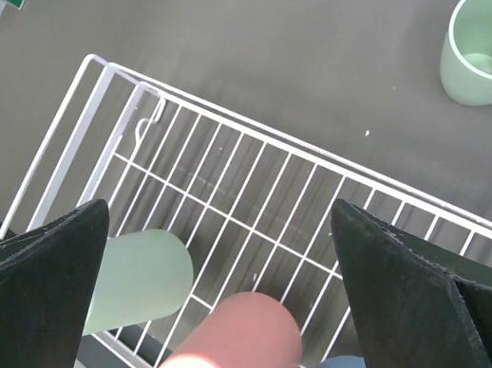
From the camera's view, which side of the green cup at [487, 53] should I push, left or right, to slide it toward the pink cup at [249, 339]?

Right.

If the gripper moved sideways into the green cup at [487, 53], which side of the gripper, left or right, would trail behind the contact, as the camera sees it?

Left.

